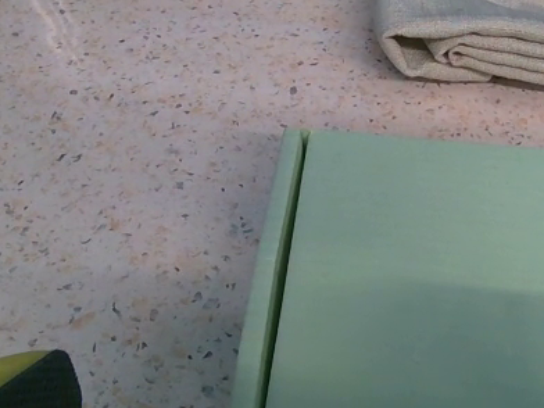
Please report the distance between the lens and the point at (311, 83).
a) 24.7 cm b) 13.1 cm
a

At what distance from the camera does the point at (163, 140) appear?
a) 49.4 cm b) 10.7 cm c) 23.0 cm d) 106.2 cm
c

I'd like to know which is nearer the camera: the point at (122, 10) or the point at (418, 203).
a) the point at (418, 203) b) the point at (122, 10)
a

Can you tell if the point at (207, 235) is more than 40 cm away from the camera?
a) Yes b) No
b

what is distance of the point at (257, 138) to the camera
a) 91.2 cm b) 22.8 cm c) 45.6 cm
b

Find the distance between the point at (25, 68) and the camera.
a) 26.4 cm b) 95.1 cm c) 50.1 cm
a

